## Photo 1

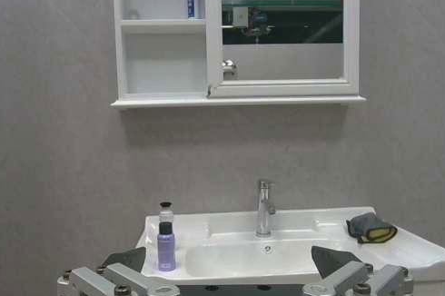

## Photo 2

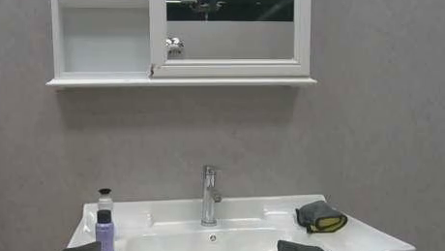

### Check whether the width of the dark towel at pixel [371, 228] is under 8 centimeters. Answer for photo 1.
No.

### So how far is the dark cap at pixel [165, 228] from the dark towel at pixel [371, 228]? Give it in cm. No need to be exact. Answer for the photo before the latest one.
64

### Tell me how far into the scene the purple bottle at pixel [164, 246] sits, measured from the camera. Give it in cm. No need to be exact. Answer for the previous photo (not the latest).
89

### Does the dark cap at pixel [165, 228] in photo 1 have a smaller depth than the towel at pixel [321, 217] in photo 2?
Yes.

